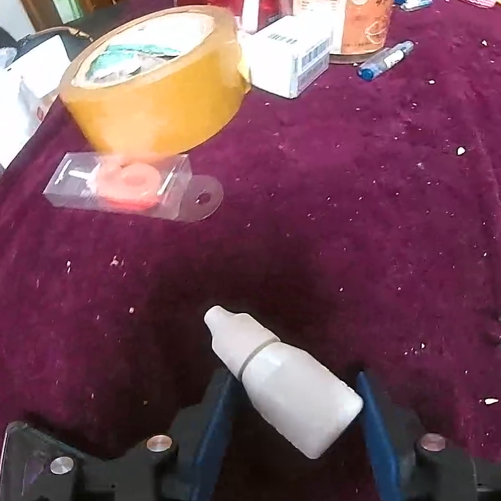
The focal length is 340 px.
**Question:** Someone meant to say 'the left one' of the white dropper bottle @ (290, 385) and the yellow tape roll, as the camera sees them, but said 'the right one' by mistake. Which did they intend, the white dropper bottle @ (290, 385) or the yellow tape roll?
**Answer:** the yellow tape roll

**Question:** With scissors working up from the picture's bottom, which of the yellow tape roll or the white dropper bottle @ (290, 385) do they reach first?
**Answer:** the white dropper bottle

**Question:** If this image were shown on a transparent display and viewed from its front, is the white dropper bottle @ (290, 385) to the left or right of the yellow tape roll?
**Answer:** right

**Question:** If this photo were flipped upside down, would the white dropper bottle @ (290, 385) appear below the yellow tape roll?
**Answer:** no

